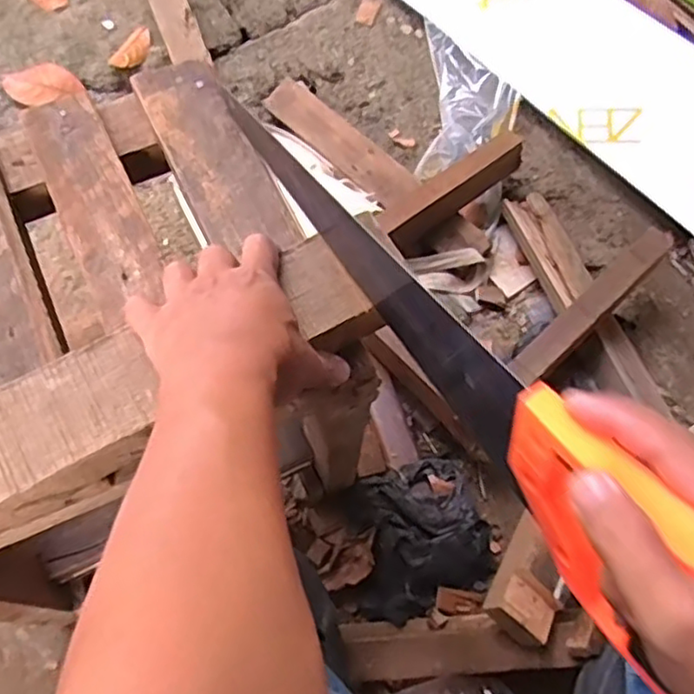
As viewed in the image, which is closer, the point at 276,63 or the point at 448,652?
the point at 448,652

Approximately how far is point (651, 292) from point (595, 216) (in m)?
0.135

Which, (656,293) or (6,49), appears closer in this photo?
(656,293)

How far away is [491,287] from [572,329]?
194 mm

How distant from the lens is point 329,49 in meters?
1.068

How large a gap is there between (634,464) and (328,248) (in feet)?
0.770

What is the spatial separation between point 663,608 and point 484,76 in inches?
36.76

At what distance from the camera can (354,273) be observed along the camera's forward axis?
42.1 centimetres

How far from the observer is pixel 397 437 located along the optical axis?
0.799 m

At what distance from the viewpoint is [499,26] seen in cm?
102.8

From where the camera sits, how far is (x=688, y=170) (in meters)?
0.917

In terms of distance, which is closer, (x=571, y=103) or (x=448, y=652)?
(x=448, y=652)

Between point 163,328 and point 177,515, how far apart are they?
0.178 metres

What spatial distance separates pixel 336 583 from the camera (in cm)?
73.7

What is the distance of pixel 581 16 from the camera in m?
1.008

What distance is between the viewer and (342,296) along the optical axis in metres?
0.417

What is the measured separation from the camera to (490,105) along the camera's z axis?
3.267 feet

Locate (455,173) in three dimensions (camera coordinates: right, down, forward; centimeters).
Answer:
(14.8, -23.7, 91.5)

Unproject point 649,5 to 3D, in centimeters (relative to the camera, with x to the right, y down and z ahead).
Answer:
(45.2, -51.1, 100.4)

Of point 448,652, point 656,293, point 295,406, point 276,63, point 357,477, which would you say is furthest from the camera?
point 276,63

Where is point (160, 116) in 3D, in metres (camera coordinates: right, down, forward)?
(-0.143, -0.177, 0.516)

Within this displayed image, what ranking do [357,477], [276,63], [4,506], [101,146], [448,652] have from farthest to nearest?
[276,63], [357,477], [448,652], [101,146], [4,506]

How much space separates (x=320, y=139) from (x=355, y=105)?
3.95 inches
